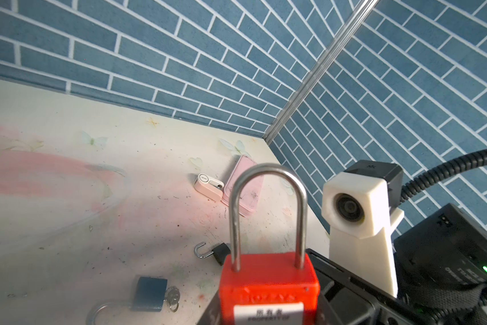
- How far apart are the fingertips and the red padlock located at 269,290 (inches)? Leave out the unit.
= 1.0
